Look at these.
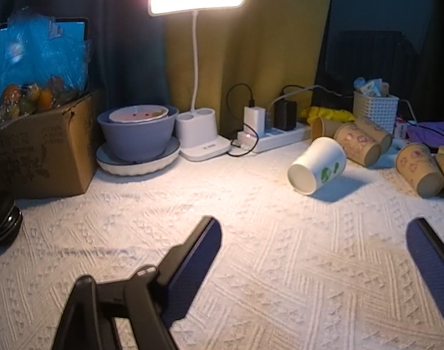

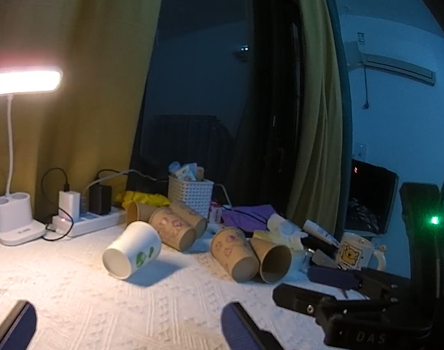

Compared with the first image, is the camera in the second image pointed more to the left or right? right
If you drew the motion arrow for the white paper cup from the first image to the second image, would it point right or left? left
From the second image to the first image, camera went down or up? down
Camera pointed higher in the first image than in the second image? no
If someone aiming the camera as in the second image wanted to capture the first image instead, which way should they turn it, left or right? left
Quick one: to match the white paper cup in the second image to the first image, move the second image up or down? up
